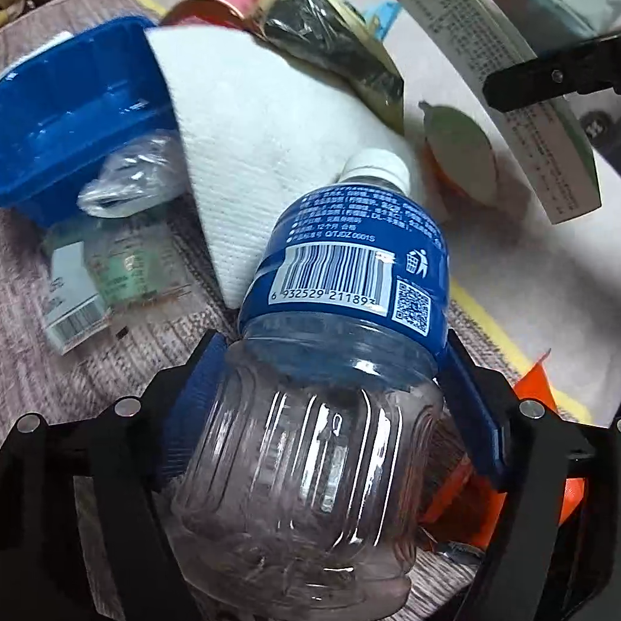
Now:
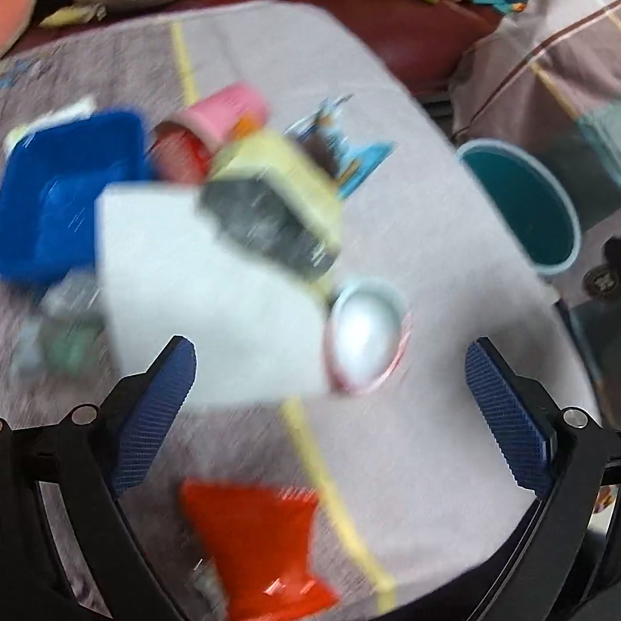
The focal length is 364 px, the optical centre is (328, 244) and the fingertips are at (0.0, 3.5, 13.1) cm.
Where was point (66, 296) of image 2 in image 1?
[115, 180]
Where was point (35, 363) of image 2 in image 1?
[86, 300]
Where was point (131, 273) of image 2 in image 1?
[208, 103]
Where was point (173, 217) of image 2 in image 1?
[236, 47]
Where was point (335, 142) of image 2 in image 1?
[350, 4]
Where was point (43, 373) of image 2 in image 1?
[101, 311]
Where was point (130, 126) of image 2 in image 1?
[128, 30]
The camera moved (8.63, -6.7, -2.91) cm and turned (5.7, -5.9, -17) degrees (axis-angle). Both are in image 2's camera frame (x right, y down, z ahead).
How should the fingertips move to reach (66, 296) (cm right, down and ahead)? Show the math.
Same point in image 1: (115, 180)
Lens distortion: too large to triangulate
Depth ≈ 17.4 cm
Right of the camera ≈ -15.5 cm
Down from the camera ≈ 3.1 cm
Offset = (right, down, depth) − fingertips = (-15.5, 3.1, 17.4) − (0.0, 3.5, 13.1) = (-15.5, -0.4, 4.3) cm
If I closed now, would that point be between the fingertips? no
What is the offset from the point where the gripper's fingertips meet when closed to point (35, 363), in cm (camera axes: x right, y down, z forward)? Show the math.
Same point in image 1: (86, 300)
Lens distortion: too large to triangulate
Depth ≈ 15.6 cm
Right of the camera ≈ -17.4 cm
Down from the camera ≈ 7.1 cm
Offset = (right, down, depth) − fingertips = (-17.4, 7.1, 15.6) − (0.0, 3.5, 13.1) = (-17.4, 3.6, 2.5) cm
If I closed now, would that point be between the fingertips? no
